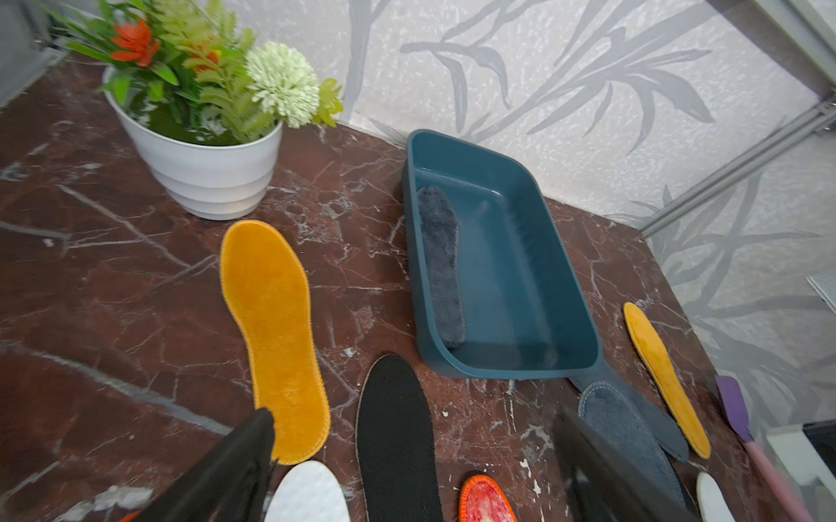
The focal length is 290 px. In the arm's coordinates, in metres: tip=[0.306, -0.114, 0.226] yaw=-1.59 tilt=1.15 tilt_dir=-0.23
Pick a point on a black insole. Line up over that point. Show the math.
Black insole: at (396, 450)
Spot straight below the gripper: (313, 464)
Error right in the image ≈ 0.074 m
Error up in the image ≈ 0.012 m
Image right, in the arm's axes = (cos(yaw), sin(yaw)) = (cos(-1.59), sin(-1.59)) = (-0.019, -1.000)
Image up, in the arm's axes = (-sin(yaw), cos(yaw)) = (1.000, -0.019)
Move = error right * image right + error up * image up = 0.074 * (-0.019, -1.000) + 0.012 * (1.000, -0.019) = (0.011, -0.074) m
Goal = tip + move = (0.306, -0.114) + (0.011, -0.074) = (0.317, -0.188) m
Distance to move = sqrt(0.011^2 + (-0.074)^2) = 0.075 m
Lined up before moving (within 0.02 m)? 0.075 >= 0.02, so no
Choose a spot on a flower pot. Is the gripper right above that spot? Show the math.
Flower pot: at (216, 180)
Spot straight below the gripper: (313, 464)
Error right in the image ≈ -0.137 m
Error up in the image ≈ 0.195 m
Image right, in the arm's axes = (cos(yaw), sin(yaw)) = (cos(-1.59), sin(-1.59)) = (-0.019, -1.000)
Image up, in the arm's axes = (-sin(yaw), cos(yaw)) = (1.000, -0.019)
Move = error right * image right + error up * image up = -0.137 * (-0.019, -1.000) + 0.195 * (1.000, -0.019) = (0.198, 0.133) m
Goal = tip + move = (0.306, -0.114) + (0.198, 0.133) = (0.504, 0.019) m
Distance to move = sqrt(0.198^2 + 0.133^2) = 0.239 m
Lined up (within 0.02 m)? 0.239 >= 0.02, so no
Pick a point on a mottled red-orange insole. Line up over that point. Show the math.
Mottled red-orange insole: at (483, 503)
Spot straight below the gripper: (313, 464)
Error right in the image ≈ 0.167 m
Error up in the image ≈ -0.027 m
Image right, in the arm's axes = (cos(yaw), sin(yaw)) = (cos(-1.59), sin(-1.59)) = (-0.019, -1.000)
Image up, in the arm's axes = (-sin(yaw), cos(yaw)) = (1.000, -0.019)
Move = error right * image right + error up * image up = 0.167 * (-0.019, -1.000) + (-0.027) * (1.000, -0.019) = (-0.030, -0.166) m
Goal = tip + move = (0.306, -0.114) + (-0.030, -0.166) = (0.276, -0.280) m
Distance to move = sqrt((-0.030)^2 + (-0.166)^2) = 0.169 m
Lined up before moving (within 0.02 m)? 0.169 >= 0.02, so no
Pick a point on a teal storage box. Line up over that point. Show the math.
Teal storage box: at (532, 332)
Spot straight below the gripper: (313, 464)
Error right in the image ≈ 0.277 m
Error up in the image ≈ 0.155 m
Image right, in the arm's axes = (cos(yaw), sin(yaw)) = (cos(-1.59), sin(-1.59)) = (-0.019, -1.000)
Image up, in the arm's axes = (-sin(yaw), cos(yaw)) = (1.000, -0.019)
Move = error right * image right + error up * image up = 0.277 * (-0.019, -1.000) + 0.155 * (1.000, -0.019) = (0.150, -0.280) m
Goal = tip + move = (0.306, -0.114) + (0.150, -0.280) = (0.456, -0.394) m
Distance to move = sqrt(0.150^2 + (-0.280)^2) = 0.318 m
Lined up before moving (within 0.02 m)? 0.318 >= 0.02, so no
